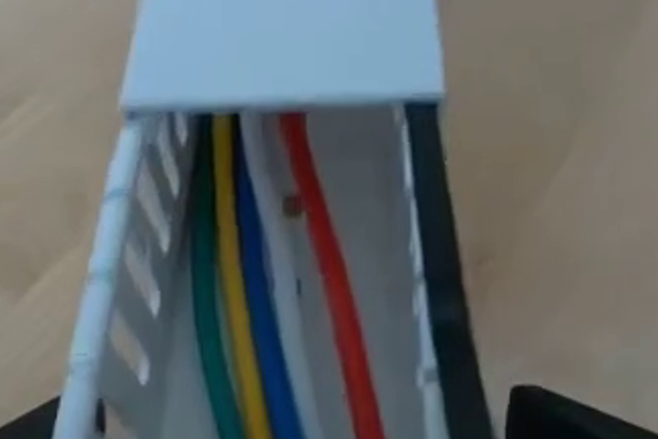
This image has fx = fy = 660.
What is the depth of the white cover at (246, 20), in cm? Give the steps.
True size: about 4.9 cm
Edges: (137, 23), (437, 16)
Apparent size = sqrt((437 - 137)^2 + (23 - 16)^2) = 300 px
Depth = focal length * true size / apparent size = 660 * 4.9 / 300 = 10.8 cm
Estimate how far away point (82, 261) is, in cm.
14.5
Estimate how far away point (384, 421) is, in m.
0.119
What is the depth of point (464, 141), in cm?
15.0
